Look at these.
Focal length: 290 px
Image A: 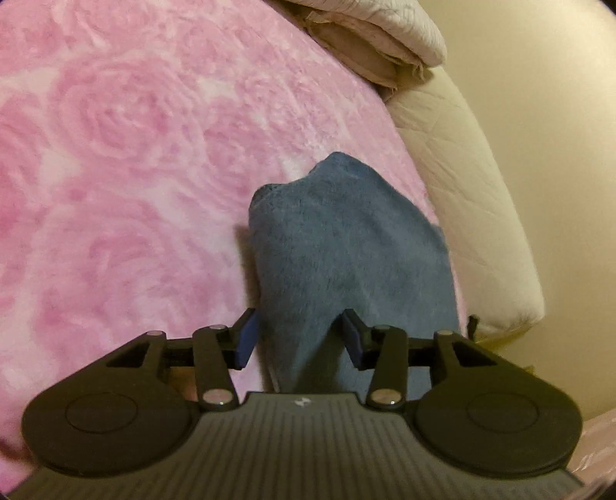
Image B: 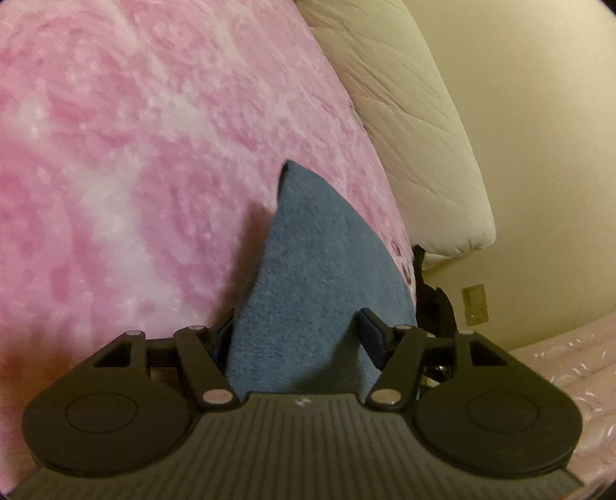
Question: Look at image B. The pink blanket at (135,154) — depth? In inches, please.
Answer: 4.7

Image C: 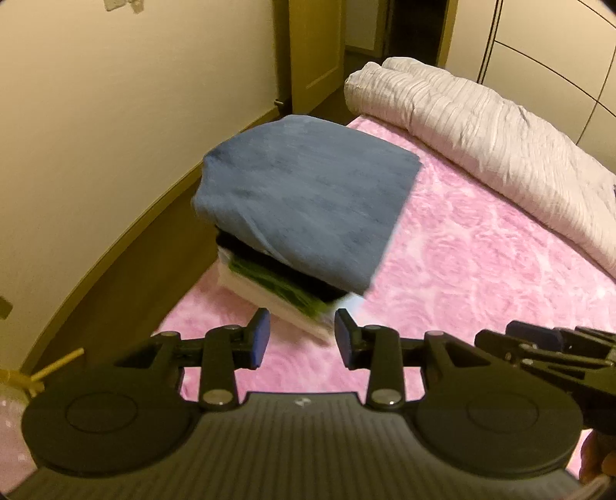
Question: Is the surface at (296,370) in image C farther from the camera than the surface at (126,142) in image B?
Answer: yes

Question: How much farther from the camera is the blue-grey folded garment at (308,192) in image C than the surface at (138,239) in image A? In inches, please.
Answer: 9.5

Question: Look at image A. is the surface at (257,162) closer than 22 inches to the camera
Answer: yes

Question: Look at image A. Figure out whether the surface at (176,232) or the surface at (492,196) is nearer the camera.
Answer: surface at (176,232)

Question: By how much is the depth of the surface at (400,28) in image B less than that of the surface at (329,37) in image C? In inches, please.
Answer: 54.9

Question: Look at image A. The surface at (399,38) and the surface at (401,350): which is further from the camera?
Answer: surface at (399,38)

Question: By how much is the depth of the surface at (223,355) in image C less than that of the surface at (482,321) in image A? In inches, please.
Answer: 24.8

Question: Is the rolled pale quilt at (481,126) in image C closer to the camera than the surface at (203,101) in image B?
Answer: no

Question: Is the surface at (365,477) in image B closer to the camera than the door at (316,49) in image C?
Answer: yes

